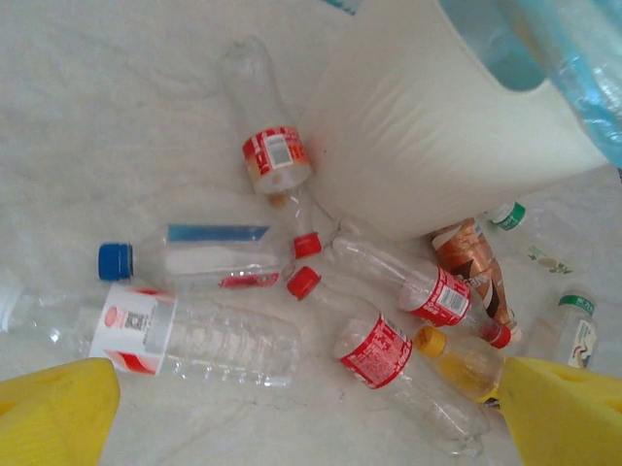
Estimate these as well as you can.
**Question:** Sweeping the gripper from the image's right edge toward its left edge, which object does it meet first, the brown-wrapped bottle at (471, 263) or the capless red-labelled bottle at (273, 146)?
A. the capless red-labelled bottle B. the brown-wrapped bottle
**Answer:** B.

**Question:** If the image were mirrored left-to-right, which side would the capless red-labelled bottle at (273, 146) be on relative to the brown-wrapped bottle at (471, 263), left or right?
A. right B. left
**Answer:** A.

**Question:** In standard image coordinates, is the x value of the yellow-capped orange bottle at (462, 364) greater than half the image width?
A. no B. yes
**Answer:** B.

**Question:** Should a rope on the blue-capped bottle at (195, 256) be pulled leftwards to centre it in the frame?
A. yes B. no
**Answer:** B.

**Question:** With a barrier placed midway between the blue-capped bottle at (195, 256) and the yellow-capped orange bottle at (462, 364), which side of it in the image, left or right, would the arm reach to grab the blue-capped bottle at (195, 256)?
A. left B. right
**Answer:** A.

